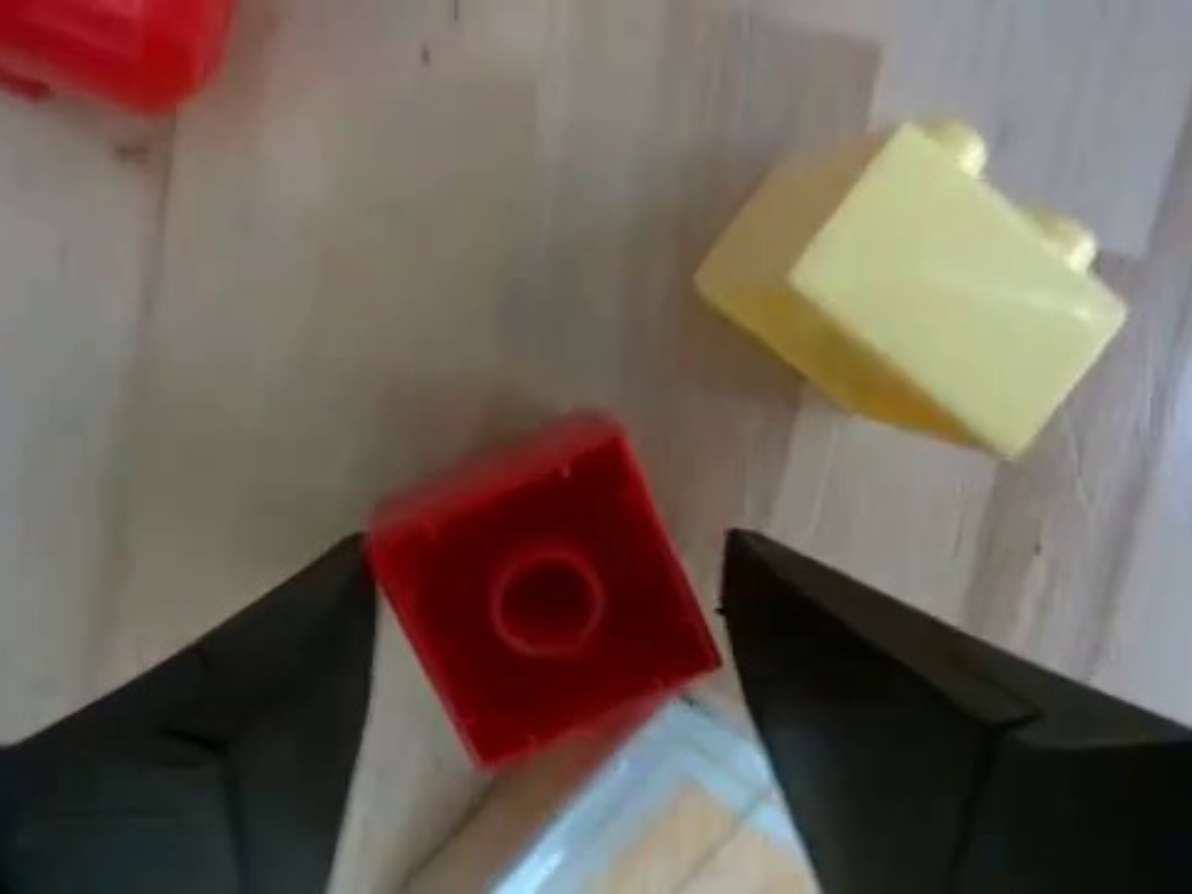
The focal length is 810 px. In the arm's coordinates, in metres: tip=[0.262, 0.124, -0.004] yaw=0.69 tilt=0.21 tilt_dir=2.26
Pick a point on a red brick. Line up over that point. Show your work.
Red brick: pixel (542, 617)
Where the gripper would land: (571, 583)
Offset right in the picture ≈ -0.005 m
Offset up in the picture ≈ 0.000 m
Picture right, in the arm's axes = (cos(yaw), sin(yaw)) = (cos(0.69), sin(0.69)) = (0.771, 0.637)
Picture up, in the arm's axes = (-sin(yaw), cos(yaw)) = (-0.637, 0.771)
Move = offset right * picture right + offset up * picture up = -0.005 * (0.771, 0.637) + 0.000 * (-0.637, 0.771) = (-0.004, -0.003) m
Goal = tip + move = (0.262, 0.124) + (-0.004, -0.003) = (0.258, 0.121) m
Length of the move = sqrt((-0.004)^2 + (-0.003)^2) = 0.005 m
Lined up already (within 0.02 m)? 0.005 < 0.02, so yes
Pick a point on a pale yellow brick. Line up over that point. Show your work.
Pale yellow brick: pixel (920, 286)
Where the gripper would land: (571, 583)
Offset right in the picture ≈ 0.032 m
Offset up in the picture ≈ 0.039 m
Picture right, in the arm's axes = (cos(yaw), sin(yaw)) = (cos(0.69), sin(0.69)) = (0.771, 0.637)
Picture up, in the arm's axes = (-sin(yaw), cos(yaw)) = (-0.637, 0.771)
Move = offset right * picture right + offset up * picture up = 0.032 * (0.771, 0.637) + 0.039 * (-0.637, 0.771) = (0.000, 0.050) m
Goal = tip + move = (0.262, 0.124) + (0.000, 0.050) = (0.262, 0.174) m
Length of the move = sqrt(0.000^2 + 0.050^2) = 0.050 m
Lined up already (within 0.02 m)? 0.050 >= 0.02, so no
